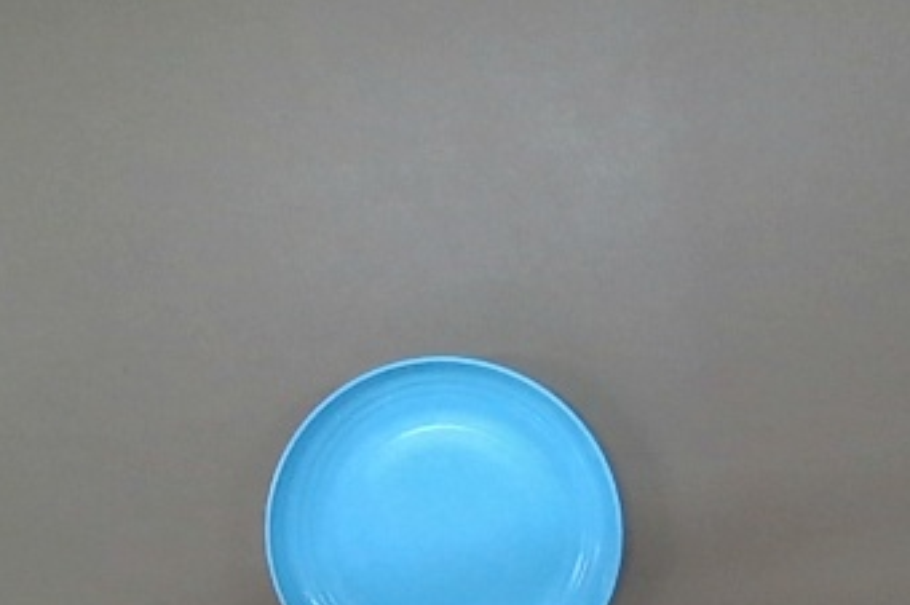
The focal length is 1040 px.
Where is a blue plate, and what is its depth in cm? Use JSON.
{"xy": [442, 501], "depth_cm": 58.9}
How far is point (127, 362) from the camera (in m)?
0.59
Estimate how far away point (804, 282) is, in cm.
57.6
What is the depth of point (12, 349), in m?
0.59
